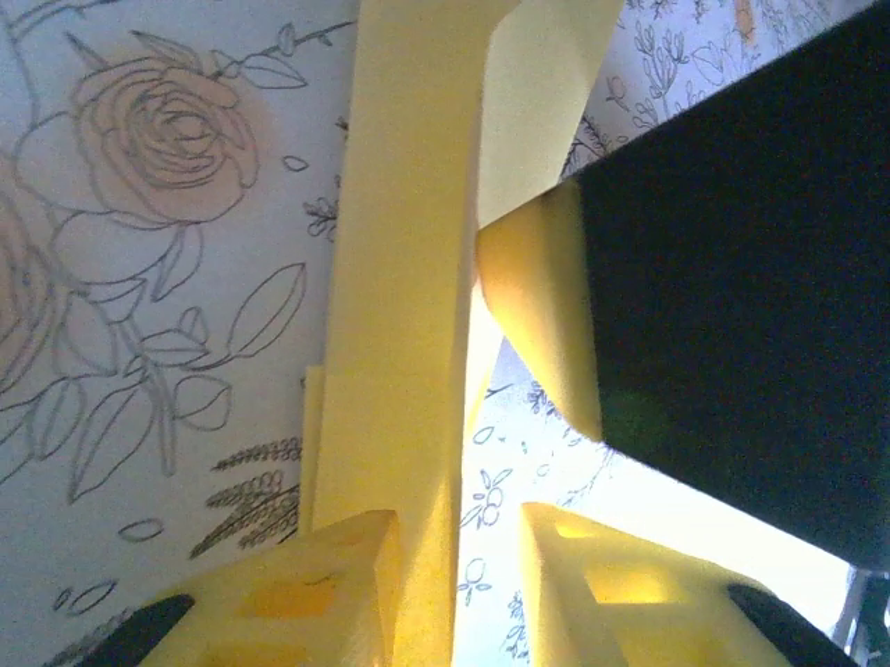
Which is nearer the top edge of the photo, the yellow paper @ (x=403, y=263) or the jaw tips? The yellow paper @ (x=403, y=263).
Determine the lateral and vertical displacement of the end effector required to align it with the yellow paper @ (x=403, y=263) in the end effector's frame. Left 1.1 centimeters / up 3.8 centimeters.
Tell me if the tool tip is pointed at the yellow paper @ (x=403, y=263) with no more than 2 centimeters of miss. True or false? False.
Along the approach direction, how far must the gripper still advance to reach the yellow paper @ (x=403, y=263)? ~3.3 centimeters.
